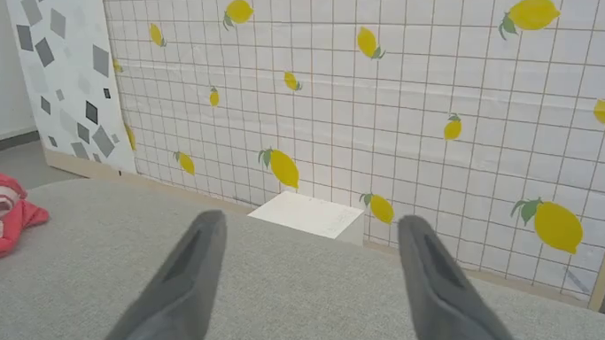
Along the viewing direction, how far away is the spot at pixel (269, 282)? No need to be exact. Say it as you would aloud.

Thirty-six centimetres

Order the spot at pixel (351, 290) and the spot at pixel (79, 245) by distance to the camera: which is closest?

The spot at pixel (351, 290)

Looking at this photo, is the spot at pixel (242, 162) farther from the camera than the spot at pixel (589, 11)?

Yes

